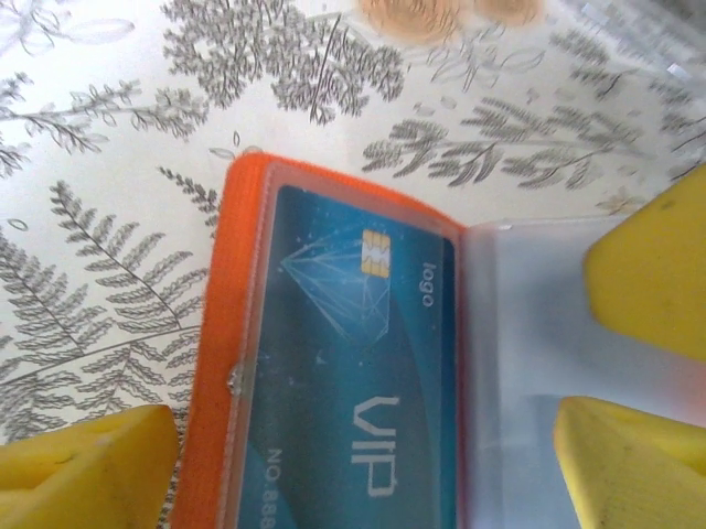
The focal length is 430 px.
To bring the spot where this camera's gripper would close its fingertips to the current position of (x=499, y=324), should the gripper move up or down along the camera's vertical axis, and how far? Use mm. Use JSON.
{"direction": "up", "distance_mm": 18}

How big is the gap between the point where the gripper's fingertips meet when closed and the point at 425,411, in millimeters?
17

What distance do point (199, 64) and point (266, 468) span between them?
0.129 m

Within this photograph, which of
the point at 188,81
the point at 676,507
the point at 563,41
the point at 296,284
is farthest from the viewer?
the point at 563,41

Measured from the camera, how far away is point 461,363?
116 millimetres

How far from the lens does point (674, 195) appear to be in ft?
0.199

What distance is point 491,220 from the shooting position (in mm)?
142

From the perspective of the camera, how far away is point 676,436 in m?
0.071

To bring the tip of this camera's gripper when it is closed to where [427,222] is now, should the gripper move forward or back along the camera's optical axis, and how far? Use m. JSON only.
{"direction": "forward", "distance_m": 0.024}

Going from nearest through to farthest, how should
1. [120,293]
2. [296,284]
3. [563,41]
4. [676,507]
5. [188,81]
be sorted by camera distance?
[676,507] → [296,284] → [120,293] → [188,81] → [563,41]

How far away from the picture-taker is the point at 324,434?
8.6 cm

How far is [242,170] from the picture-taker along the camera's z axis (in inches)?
3.64

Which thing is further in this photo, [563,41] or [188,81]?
[563,41]

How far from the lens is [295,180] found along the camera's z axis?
0.097 metres

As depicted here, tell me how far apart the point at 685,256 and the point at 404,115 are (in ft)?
0.351

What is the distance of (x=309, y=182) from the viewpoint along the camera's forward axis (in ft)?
0.323

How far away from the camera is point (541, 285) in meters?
0.120

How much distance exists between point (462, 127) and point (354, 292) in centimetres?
8.5

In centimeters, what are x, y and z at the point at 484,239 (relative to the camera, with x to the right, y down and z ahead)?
(3.8, -0.8, 12.7)

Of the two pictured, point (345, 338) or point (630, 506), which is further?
point (345, 338)

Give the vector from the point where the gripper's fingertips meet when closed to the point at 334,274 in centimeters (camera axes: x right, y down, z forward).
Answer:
(-0.7, -3.2, 0.3)

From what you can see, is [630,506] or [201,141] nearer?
[630,506]

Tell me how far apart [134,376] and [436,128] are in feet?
0.399

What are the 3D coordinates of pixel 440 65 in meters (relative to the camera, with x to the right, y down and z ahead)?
(0.031, -0.074, 0.158)

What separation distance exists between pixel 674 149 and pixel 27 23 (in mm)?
233

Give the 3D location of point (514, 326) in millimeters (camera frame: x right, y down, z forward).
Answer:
(43, 17, 117)

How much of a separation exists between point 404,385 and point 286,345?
1.22 inches
